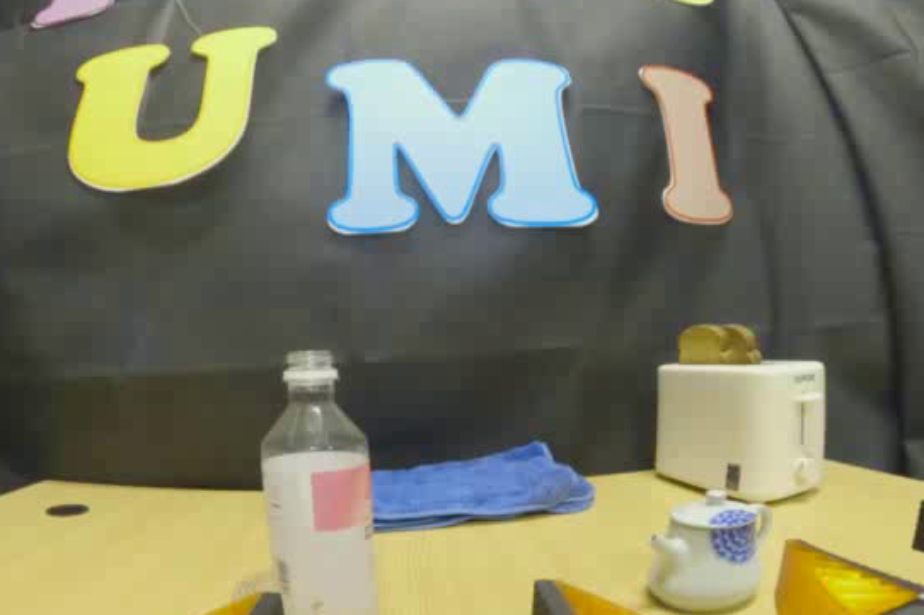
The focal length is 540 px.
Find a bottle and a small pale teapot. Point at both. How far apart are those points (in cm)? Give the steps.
Bottle: at (312, 445), depth ~ 28.6 cm
Small pale teapot: at (706, 573), depth ~ 27.8 cm
Gap in the image plane ~ 26.0 cm
Depth gap = 28.6 - 27.8 = 0.8 cm
Total distance = sqrt(gap in the image plane**2 + depth gap**2) = sqrt(26.0**2 + 0.8**2) = 26.0 cm
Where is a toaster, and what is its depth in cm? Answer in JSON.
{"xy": [737, 411], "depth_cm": 50.9}
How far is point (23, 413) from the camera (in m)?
0.69
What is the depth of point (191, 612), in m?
0.34
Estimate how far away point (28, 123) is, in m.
0.67
